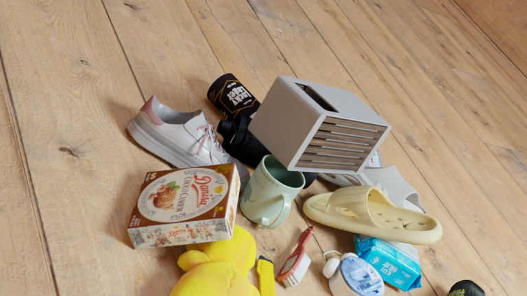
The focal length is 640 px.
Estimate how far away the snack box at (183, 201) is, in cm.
94.1
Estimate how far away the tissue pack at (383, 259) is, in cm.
118.7
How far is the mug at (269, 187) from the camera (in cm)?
108.3
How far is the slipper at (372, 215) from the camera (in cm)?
117.2
